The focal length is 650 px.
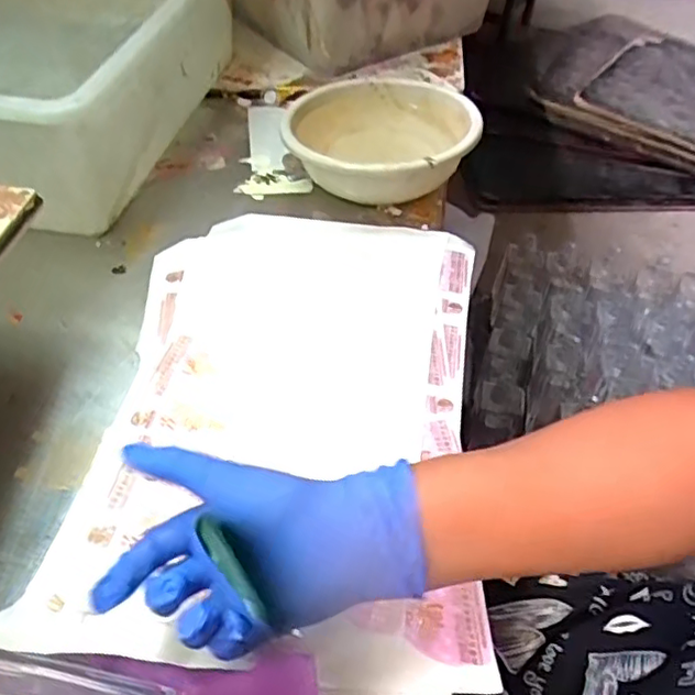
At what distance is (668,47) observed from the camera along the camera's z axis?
2003 millimetres

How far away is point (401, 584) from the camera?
309mm

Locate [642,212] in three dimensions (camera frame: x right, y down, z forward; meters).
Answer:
(0.764, -0.349, 1.695)

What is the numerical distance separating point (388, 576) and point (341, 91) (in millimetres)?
536

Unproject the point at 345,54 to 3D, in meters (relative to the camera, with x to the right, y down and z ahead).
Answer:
(-0.002, -0.360, 0.805)

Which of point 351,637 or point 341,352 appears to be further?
point 341,352

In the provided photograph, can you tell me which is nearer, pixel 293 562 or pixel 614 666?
pixel 293 562

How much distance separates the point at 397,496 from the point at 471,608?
11.2cm

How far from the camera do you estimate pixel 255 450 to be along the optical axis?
0.455 metres

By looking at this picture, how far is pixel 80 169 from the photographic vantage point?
21.63 inches

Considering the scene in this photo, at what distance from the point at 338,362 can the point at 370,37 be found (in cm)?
48.4

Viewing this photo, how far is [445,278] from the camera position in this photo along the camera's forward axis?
1.889ft

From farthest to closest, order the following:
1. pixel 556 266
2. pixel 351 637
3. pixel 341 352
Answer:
pixel 556 266
pixel 341 352
pixel 351 637

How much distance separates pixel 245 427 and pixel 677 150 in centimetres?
174.7

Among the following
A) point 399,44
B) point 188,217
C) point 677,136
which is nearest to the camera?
point 188,217

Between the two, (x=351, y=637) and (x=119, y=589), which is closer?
(x=119, y=589)

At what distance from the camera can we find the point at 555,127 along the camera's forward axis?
1824 millimetres

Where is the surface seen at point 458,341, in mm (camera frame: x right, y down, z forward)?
(89, -5, 525)

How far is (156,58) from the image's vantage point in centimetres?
62.2

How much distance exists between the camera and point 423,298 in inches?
21.90

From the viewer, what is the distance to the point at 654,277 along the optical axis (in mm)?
1134

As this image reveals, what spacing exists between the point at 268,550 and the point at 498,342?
2.392 ft

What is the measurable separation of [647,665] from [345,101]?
569mm
